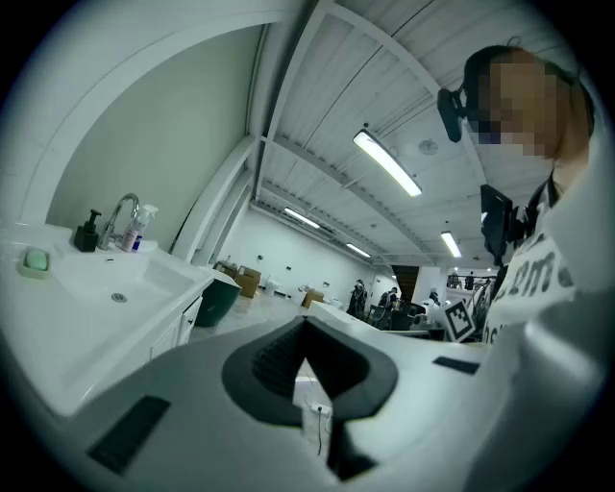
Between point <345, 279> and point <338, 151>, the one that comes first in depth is point <338, 151>.
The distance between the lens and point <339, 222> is 4.23 metres.
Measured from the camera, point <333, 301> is 4.88 metres away.
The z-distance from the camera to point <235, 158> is 1.70 metres.
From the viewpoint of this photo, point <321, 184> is 2.87 metres away.
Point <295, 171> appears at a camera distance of 2.77 metres.
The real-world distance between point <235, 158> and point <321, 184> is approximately 1.74 metres.
